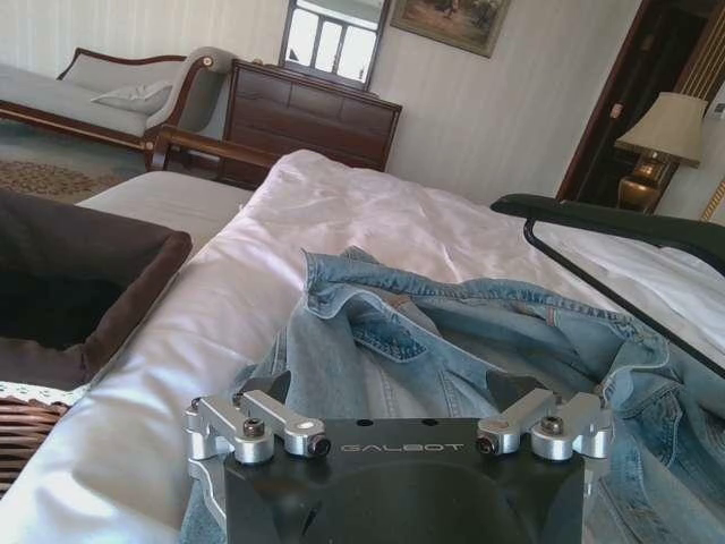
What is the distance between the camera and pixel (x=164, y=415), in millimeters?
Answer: Depth: 339 mm.
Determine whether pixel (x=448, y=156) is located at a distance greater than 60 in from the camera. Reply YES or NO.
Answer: YES
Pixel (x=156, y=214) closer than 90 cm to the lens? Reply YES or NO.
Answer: NO
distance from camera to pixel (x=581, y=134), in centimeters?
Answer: 369.6 cm, roughly.
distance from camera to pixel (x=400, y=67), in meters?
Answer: 3.434 m or so.
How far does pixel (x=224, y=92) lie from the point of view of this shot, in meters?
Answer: The camera is 3.318 m from pixel (x=224, y=92).
